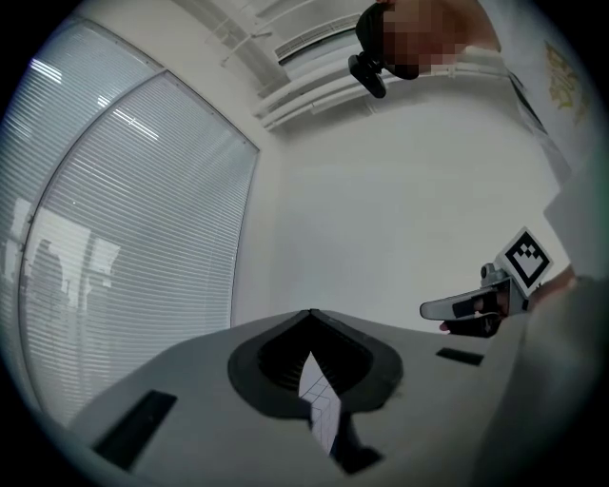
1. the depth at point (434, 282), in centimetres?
~57.2 cm
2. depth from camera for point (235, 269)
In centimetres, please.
~83.3 cm
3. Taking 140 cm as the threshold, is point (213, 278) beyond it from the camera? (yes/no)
no
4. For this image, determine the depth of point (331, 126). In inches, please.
~50.4 in
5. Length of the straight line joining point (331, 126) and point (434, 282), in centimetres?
~166.2 cm
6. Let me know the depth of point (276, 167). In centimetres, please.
~135.3 cm
